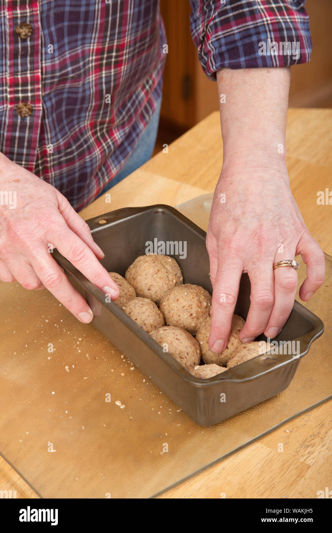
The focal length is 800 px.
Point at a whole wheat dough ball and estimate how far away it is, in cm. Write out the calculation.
Position in the image: (154, 275)
Endpoints: (125, 278), (181, 273)
Apparent size = sqrt((181 - 125)**2 + (278 - 273)**2) = 56 px
Real size ~ 6.1 cm
Depth = focal length * real size / apparent size = 800 * 6.1 / 56 = 87.1 cm
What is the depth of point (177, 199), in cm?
104.5
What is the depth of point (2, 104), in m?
0.884
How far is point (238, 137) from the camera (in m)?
0.820
